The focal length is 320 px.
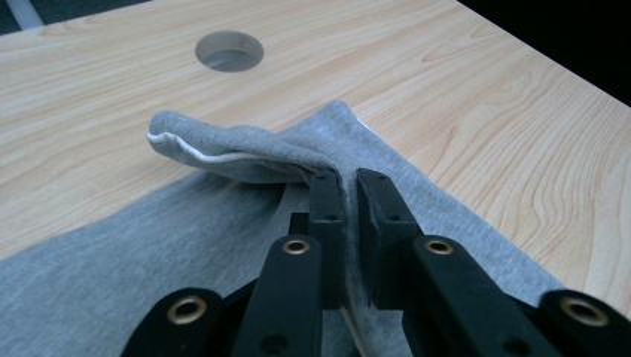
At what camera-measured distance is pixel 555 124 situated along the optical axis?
9.87 inches

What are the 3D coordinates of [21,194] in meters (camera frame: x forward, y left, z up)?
(0.160, 0.147, -0.008)

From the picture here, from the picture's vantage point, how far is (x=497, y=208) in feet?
0.648

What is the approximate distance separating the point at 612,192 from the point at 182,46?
1.051 feet

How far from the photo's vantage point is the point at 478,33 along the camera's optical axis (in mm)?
310

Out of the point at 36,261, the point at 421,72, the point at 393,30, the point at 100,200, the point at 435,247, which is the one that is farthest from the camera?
the point at 393,30

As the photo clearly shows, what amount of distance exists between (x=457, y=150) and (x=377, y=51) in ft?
0.363

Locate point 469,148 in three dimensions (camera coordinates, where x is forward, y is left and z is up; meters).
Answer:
(0.223, -0.106, 0.021)

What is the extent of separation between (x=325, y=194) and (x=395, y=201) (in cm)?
2.0

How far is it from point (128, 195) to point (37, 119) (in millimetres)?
78

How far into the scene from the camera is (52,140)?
0.179 m

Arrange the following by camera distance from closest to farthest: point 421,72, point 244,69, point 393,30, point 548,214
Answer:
1. point 548,214
2. point 244,69
3. point 421,72
4. point 393,30

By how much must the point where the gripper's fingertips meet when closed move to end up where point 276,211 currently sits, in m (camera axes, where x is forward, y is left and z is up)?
(0.054, 0.030, -0.010)

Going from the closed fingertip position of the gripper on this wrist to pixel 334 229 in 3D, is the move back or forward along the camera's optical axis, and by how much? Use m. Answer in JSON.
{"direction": "back", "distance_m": 0.034}

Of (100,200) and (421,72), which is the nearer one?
(100,200)

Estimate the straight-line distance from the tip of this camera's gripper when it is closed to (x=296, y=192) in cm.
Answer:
5.7

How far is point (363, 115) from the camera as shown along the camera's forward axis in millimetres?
225

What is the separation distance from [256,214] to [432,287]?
4.73 inches

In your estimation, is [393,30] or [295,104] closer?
[295,104]

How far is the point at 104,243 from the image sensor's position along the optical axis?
0.475 ft

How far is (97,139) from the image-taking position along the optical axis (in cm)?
18.4

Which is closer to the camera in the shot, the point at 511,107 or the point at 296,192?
the point at 296,192

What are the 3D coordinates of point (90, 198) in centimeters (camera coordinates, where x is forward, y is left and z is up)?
(16.4, 11.5, -1.0)

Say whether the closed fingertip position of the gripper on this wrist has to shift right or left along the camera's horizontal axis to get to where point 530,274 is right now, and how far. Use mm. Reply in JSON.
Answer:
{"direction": "right", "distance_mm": 104}

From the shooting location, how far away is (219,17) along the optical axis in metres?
0.264

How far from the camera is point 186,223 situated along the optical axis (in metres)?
0.162

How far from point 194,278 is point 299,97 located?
5.45 inches
